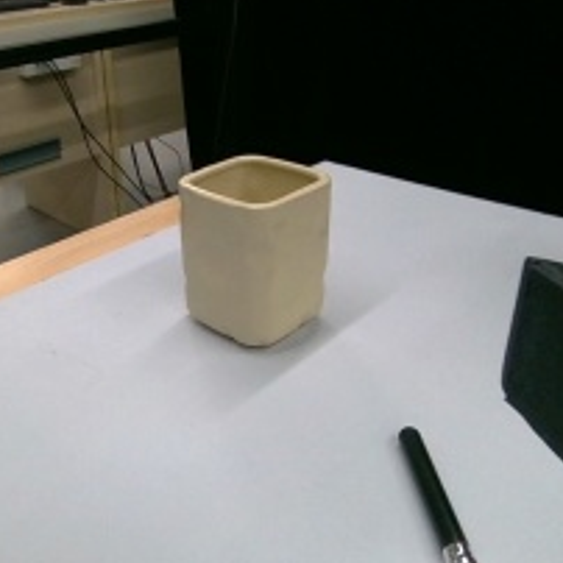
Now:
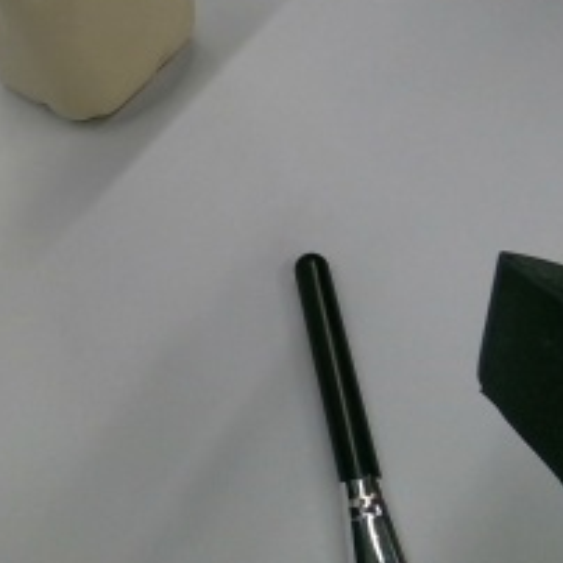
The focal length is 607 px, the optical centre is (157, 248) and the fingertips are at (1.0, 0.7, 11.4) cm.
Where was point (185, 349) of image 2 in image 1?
[325, 474]
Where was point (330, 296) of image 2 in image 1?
[425, 452]
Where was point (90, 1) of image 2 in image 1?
[281, 271]
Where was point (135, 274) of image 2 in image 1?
[287, 431]
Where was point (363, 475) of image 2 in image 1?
[459, 541]
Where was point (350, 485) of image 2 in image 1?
[449, 548]
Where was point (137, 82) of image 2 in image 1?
[288, 330]
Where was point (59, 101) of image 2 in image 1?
[241, 330]
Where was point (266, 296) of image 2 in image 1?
[379, 451]
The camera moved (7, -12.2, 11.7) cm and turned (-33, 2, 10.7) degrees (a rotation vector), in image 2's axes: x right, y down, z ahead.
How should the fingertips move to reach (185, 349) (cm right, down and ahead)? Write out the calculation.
In image 1: (325, 474)
Lens distortion: small
With the camera's turn undone = (325, 474) rotated by (33, -2, -10.7) degrees = (303, 82)
Disparity in y = 82 − 349 = -267 px
Pixels from centre = 82 − 248 = -166 px
Depth = (focal length × move down − pixels from centre × move ahead) / disparity = (607 × (-12.2) − (-166) × 11.7) / (-267) = (-7405.4 − (-1942.2)) / (-267) = -5463.2 / (-267) = 20.5 cm
Right of the camera = (x − centre x) × depth / focal length = (185 − 157) × 20.5 / 607 = 0.9 cm
Down from the camera = (y − centre y) × depth / focal length = (349 − 248) × 20.5 / 607 = 3.4 cm
From the fingertips = (right, down, depth) − fingertips = (0.9, 3.4, 20.5) − (1.0, 0.7, 11.4) = (-0.1, 2.7, 9.1) cm
Between the fingers? no
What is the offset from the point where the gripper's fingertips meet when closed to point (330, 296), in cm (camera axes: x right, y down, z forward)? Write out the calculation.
In image 1: (425, 452)
Lens distortion: small
With the camera's turn undone = (425, 452) rotated by (33, -2, -10.7) degrees = (399, 42)
Disparity in y = 42 − 296 = -254 px
Pixels from centre = 42 − 248 = -206 px
Depth = (focal length × move down − pixels from centre × move ahead) / disparity = (607 × (-12.2) − (-206) × 11.7) / (-254) = (-7405.4 − (-2410.2)) / (-254) = -4995.2 / (-254) = 19.7 cm
Right of the camera = (x − centre x) × depth / focal length = (330 − 157) × 19.7 / 607 = 5.6 cm
Down from the camera = (y − centre y) × depth / focal length = (296 − 248) × 19.7 / 607 = 1.6 cm
From the fingertips = (right, down, depth) − fingertips = (5.6, 1.6, 19.7) − (1.0, 0.7, 11.4) = (4.6, 0.9, 8.3) cm
Between the fingers? no
